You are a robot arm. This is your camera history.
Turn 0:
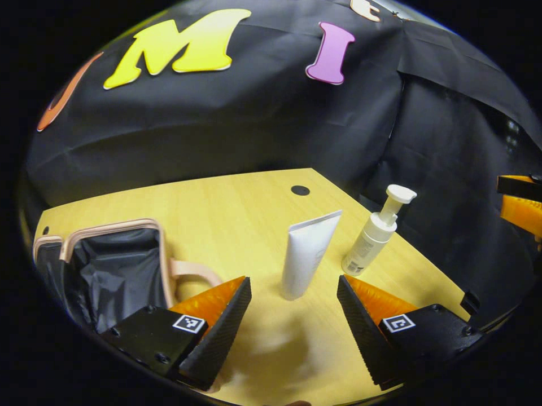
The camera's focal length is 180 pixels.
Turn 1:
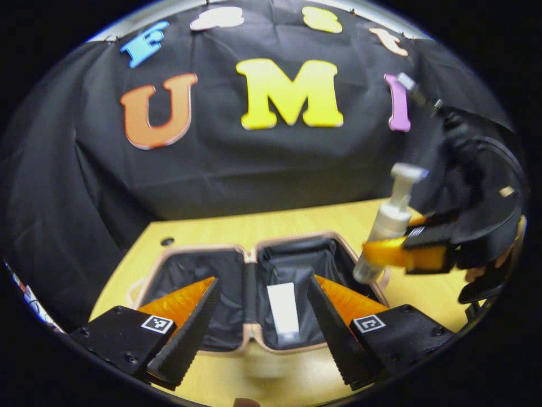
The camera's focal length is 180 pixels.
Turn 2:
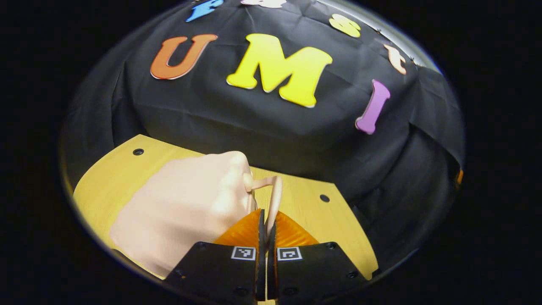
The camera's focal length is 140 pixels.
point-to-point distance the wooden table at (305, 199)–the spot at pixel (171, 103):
72.7 cm
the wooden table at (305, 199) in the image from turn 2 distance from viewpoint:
51.0 cm
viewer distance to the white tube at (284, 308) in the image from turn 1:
29.0 cm
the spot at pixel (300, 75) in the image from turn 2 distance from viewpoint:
38.9 cm
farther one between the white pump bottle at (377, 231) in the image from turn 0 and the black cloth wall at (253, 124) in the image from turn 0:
The black cloth wall
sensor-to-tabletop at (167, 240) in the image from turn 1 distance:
49.1 cm
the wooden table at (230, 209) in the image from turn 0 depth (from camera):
40.3 cm
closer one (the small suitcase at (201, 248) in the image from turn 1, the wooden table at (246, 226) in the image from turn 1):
The small suitcase
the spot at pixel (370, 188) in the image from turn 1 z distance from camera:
66.1 cm
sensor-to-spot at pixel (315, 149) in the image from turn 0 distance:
57.3 cm
